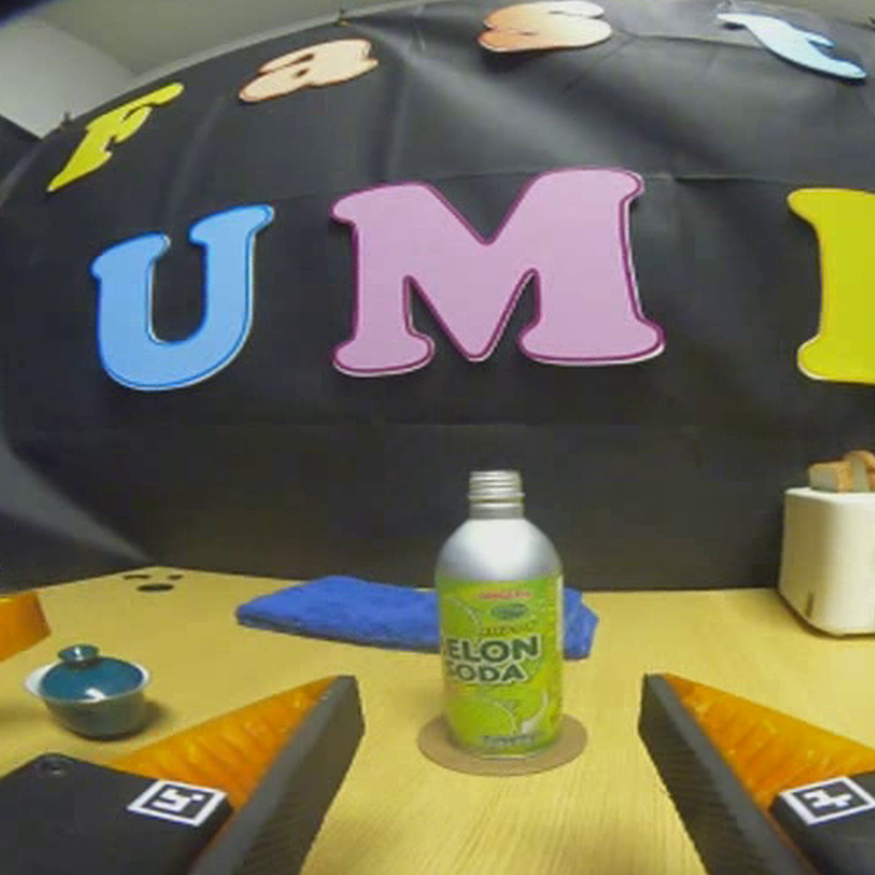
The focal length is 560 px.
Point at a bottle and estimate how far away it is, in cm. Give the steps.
Position in the image: (498, 630)
Opposite edges: (438, 615), (563, 615)
Span in pixels = 563 - 438 = 125 px
Actual span ≈ 6.4 cm
Depth = focal length * actual span / span in pixels = 560 * 6.4 / 125 = 28.7 cm
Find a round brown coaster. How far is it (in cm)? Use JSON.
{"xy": [505, 764], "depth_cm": 26.5}
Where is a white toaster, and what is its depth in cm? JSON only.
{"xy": [863, 556], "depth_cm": 40.3}
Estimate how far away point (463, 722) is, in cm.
27.9
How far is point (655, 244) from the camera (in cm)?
55.0
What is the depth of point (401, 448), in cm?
62.6
